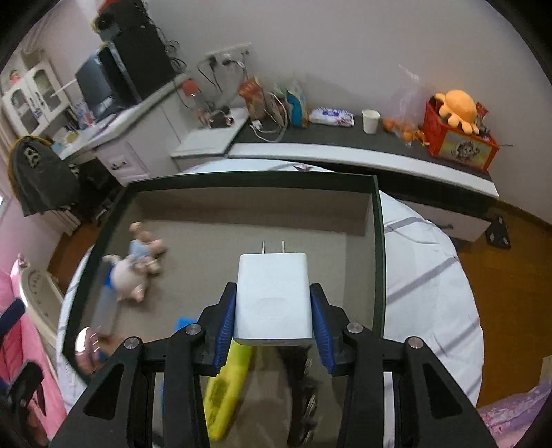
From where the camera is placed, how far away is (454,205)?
0.631m

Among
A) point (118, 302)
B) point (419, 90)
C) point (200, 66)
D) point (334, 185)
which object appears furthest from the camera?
point (200, 66)

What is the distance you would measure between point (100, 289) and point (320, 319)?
0.245 m

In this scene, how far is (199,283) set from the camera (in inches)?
7.54

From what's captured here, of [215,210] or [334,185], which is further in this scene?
[215,210]

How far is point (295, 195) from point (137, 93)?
934 mm

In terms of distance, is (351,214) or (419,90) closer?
(351,214)

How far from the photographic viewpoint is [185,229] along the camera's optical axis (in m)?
0.229

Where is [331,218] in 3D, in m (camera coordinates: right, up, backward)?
(0.055, 0.017, -0.191)

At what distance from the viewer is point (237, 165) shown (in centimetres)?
27.2

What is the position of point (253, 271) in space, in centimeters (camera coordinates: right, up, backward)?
(-1.0, -1.9, -11.5)

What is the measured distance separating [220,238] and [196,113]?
0.943 metres

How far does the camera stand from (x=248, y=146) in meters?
0.822

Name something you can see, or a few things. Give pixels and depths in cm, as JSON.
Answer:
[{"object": "white charger", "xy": [274, 296], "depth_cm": 10.5}]

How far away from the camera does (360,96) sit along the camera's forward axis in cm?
72.7

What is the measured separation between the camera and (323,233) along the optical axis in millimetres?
193

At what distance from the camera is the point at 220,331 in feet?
0.255

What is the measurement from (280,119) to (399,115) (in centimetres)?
52.0
